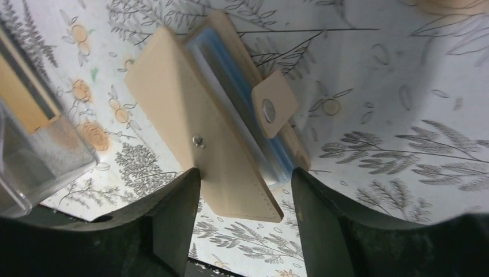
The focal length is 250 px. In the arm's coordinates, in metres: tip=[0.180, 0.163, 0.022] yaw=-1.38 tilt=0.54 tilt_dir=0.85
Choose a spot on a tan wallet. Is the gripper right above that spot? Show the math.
Tan wallet: pixel (185, 112)
Going straight down, the gripper lands at: (245, 171)
Offset right in the image ≈ -0.022 m
Offset up in the image ≈ 0.042 m
Image right, in the arm's axes = (cos(yaw), sin(yaw)) = (cos(-1.38), sin(-1.38)) = (0.190, -0.982)
Image up, in the arm's axes = (-sin(yaw), cos(yaw)) = (0.982, 0.190)
Move = offset right × image right + offset up × image up = -0.022 × (0.190, -0.982) + 0.042 × (0.982, 0.190) = (0.037, 0.030) m
New position = tip + move = (0.180, 0.163) + (0.037, 0.030) = (0.217, 0.193) m
Length of the move = √(0.037² + 0.030²) = 0.048 m
Lined up (within 0.02 m)? 0.048 ≥ 0.02, so no
